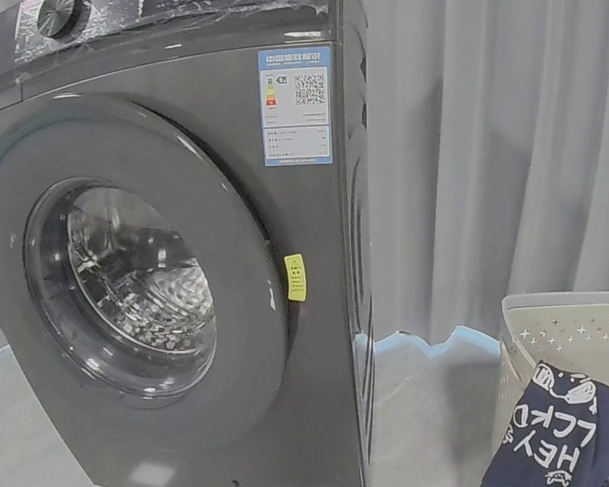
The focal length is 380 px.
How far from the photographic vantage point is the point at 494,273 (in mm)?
955

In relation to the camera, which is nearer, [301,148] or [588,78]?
[301,148]

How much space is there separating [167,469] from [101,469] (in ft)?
0.599

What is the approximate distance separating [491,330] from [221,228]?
92.1cm

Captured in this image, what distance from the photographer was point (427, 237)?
957mm

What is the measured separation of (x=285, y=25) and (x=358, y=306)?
0.338 m

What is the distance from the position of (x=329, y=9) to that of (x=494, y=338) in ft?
3.241

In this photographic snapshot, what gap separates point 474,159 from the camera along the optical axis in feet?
2.974

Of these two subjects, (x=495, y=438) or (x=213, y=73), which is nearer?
(x=213, y=73)

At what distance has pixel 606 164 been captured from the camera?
2.470 ft

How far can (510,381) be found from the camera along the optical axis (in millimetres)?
502

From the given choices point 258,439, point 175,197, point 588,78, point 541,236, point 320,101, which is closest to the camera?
point 320,101

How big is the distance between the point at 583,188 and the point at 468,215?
0.318 m

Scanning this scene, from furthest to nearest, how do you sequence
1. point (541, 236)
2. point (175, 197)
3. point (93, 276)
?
point (541, 236)
point (93, 276)
point (175, 197)

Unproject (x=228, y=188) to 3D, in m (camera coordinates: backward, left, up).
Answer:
(-0.364, 0.071, 0.052)

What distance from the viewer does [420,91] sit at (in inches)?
34.16

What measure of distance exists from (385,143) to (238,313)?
0.655 meters

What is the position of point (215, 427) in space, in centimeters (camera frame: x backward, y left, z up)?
(-49.3, 13.3, -24.5)

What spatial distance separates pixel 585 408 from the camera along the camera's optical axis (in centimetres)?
33.2

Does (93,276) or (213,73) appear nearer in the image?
(213,73)

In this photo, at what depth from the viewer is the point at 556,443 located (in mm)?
353

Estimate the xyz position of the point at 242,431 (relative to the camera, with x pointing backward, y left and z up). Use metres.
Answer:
(-0.472, 0.092, -0.242)

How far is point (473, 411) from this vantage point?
77.1cm
